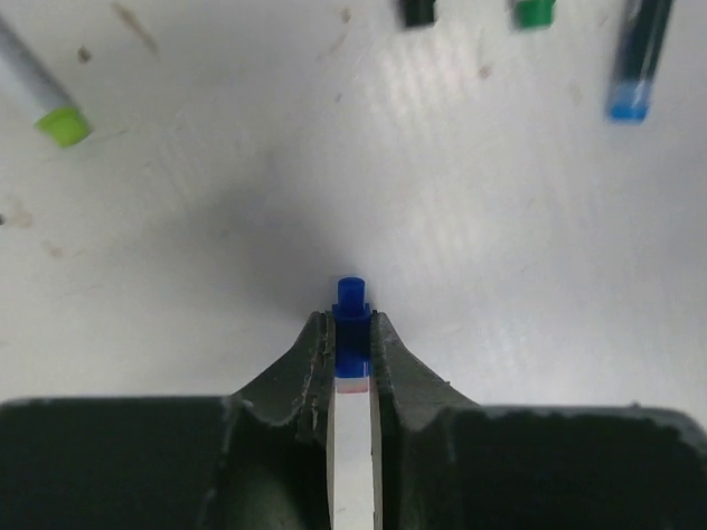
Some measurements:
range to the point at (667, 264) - 6 inches
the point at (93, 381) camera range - 6 inches
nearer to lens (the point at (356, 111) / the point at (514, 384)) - the point at (356, 111)
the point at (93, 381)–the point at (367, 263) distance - 4 inches
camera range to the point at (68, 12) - 5 inches
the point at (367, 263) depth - 6 inches
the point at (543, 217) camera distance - 6 inches
